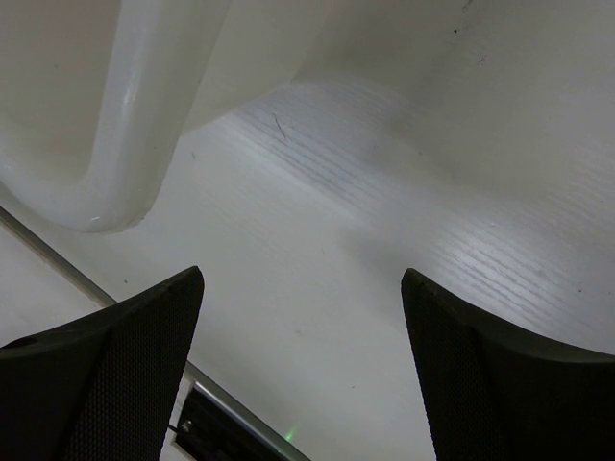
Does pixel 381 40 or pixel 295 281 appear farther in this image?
pixel 295 281

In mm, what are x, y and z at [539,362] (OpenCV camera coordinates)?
(35, 21, 59)

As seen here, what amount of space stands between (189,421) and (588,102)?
39.6 cm

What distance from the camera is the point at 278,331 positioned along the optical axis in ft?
0.918

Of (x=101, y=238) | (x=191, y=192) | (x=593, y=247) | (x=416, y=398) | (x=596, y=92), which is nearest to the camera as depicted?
(x=596, y=92)

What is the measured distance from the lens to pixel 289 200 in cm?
23.0

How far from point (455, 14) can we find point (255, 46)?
3.38 inches

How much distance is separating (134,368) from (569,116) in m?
0.178

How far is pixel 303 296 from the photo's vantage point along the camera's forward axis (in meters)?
0.255

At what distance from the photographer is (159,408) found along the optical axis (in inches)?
4.26

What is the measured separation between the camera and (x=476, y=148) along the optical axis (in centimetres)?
17.1

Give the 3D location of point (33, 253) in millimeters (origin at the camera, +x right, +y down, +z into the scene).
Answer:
(-302, 27, 398)

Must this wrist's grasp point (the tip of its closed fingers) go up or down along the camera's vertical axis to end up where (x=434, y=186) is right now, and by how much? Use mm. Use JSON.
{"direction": "up", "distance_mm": 39}

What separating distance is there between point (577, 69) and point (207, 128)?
0.635ft

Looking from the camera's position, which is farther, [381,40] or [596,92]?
[381,40]

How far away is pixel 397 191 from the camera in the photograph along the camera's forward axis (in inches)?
7.73

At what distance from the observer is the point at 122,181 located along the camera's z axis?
95 millimetres

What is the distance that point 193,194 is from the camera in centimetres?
26.5

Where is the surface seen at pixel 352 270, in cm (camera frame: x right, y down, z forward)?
(2.2, 2.6, 22.8)

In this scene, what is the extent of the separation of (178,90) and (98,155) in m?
0.030

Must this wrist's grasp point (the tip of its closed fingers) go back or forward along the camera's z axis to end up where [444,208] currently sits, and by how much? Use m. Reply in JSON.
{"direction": "forward", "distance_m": 0.039}

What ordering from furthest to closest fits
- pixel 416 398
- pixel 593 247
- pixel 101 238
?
pixel 101 238
pixel 416 398
pixel 593 247

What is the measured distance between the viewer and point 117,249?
0.335 metres

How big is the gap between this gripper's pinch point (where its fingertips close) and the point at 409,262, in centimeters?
8.3

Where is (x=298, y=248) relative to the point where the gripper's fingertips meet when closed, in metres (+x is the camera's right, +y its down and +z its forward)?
(-0.005, -0.006, 0.091)

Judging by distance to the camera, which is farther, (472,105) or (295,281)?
(295,281)

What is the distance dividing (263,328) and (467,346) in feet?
0.722
